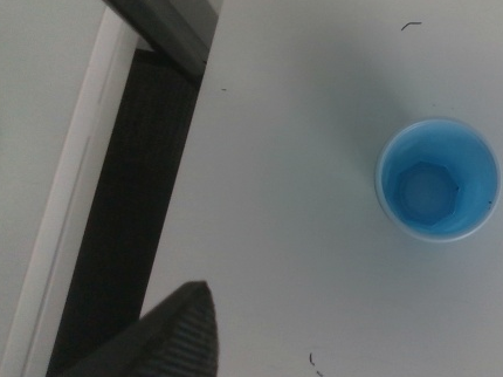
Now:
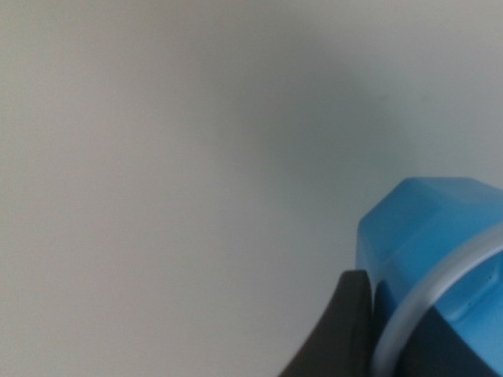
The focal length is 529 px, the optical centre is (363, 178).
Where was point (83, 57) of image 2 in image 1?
[303, 79]
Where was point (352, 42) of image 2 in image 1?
[421, 88]
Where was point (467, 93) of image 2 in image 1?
[471, 118]
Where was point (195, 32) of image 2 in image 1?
[353, 75]
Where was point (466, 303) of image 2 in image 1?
[457, 202]
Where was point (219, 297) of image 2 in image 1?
[337, 195]
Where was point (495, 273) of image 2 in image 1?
[473, 193]
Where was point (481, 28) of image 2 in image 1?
[481, 91]
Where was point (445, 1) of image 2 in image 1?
[465, 77]
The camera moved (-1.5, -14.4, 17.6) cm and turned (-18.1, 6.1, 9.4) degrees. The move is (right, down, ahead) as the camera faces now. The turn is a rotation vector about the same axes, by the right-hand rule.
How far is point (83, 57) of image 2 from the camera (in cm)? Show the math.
In image 1: (303, 79)
Lens distortion: small
With the camera's turn undone = (303, 79) rotated by (18.1, -6.1, -9.4) degrees = (201, -97)
Shift in y = -97 − 57 = -154 px
Pixels from centre = -97 − 178 = -275 px
Depth = (focal length × move down − pixels from centre × move ahead) / shift = (529 × (-14.4) − (-275) × 17.6) / (-154) = (-7617.6 − (-4840)) / (-154) = -2777.6 / (-154) = 18.0 cm
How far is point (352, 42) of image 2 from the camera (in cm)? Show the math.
In image 1: (421, 88)
Lens distortion: small
With the camera's turn undone = (421, 88) rotated by (18.1, -6.1, -9.4) degrees = (336, -104)
Shift in y = -104 − 42 = -146 px
Pixels from centre = -104 − 178 = -282 px
Depth = (focal length × move down − pixels from centre × move ahead) / shift = (529 × (-14.4) − (-282) × 17.6) / (-146) = (-7617.6 − (-4963.2)) / (-146) = -2654.4 / (-146) = 18.2 cm
